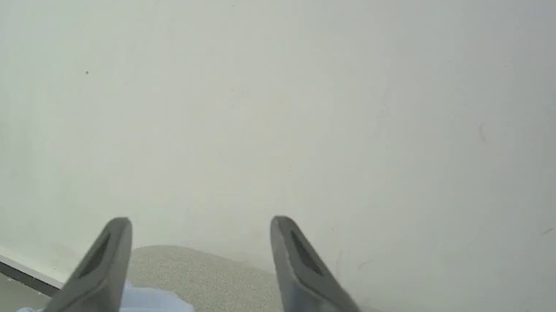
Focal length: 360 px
Question: Work out how far point <453, 225> is from the camera's viewpoint.
Answer: 54.9 centimetres

Question: What's the distance from my viewpoint to point <232, 146>?
Answer: 60.9 centimetres

Question: Work out how far point <495, 215> is from the camera's viewpoint.
Answer: 53.2 centimetres

